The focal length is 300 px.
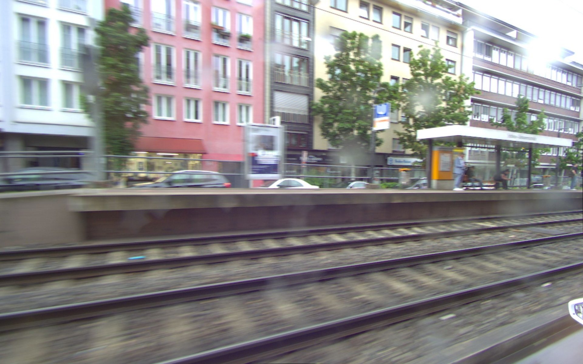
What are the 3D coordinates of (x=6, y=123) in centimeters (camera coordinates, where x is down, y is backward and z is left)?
(-287, -1457, 1401)

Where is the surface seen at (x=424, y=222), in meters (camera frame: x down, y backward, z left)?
(1.26, -10.27, -4.51)

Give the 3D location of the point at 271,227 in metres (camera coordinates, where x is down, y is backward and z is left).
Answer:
(1.25, -8.98, 0.67)

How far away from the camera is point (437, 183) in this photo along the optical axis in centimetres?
1470

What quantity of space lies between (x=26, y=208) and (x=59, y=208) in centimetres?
53

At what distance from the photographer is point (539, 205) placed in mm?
16916

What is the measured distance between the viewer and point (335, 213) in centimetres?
1023

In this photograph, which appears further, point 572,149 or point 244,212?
point 572,149

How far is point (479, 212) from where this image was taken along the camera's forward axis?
13.9m

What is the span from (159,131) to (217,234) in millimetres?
12706

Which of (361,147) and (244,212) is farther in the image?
(361,147)

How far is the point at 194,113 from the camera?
63.6 feet

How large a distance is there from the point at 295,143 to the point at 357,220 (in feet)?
44.7

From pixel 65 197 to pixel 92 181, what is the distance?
5.46ft

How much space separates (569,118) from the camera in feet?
144

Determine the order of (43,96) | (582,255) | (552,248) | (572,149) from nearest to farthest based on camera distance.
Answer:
1. (582,255)
2. (552,248)
3. (43,96)
4. (572,149)

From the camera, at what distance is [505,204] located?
15.3 meters

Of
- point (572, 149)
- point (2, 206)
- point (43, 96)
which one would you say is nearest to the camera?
point (2, 206)

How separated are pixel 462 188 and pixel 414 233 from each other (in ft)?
21.5

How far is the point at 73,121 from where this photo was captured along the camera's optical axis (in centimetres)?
1598

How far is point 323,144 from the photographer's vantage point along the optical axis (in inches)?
943

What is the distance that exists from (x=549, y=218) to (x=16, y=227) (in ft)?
53.9

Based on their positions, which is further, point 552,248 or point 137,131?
point 137,131
